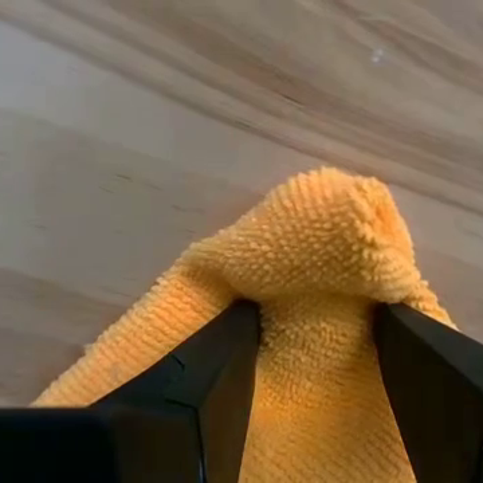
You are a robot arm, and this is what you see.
Q1. If I want the fingers aimed exactly at the orange towel near [305, 269], how do I shift them without going forward? Tell me briefly.
A1. 0.2 in to the left and 0.6 in up, roughly.

